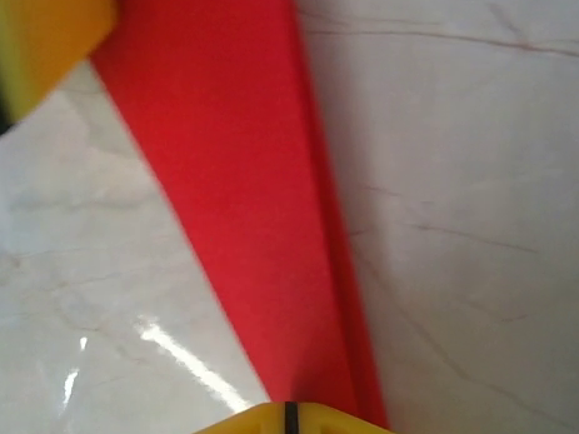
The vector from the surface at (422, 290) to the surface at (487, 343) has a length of 1.3 centimetres.
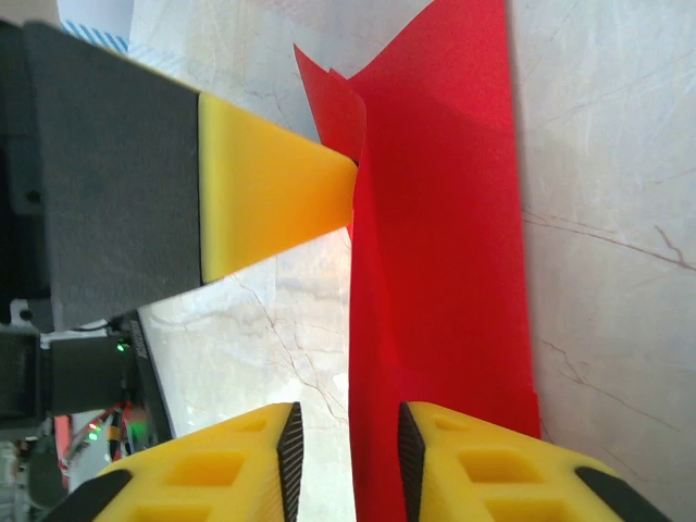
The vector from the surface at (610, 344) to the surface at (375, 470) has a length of 7.8 centimetres.
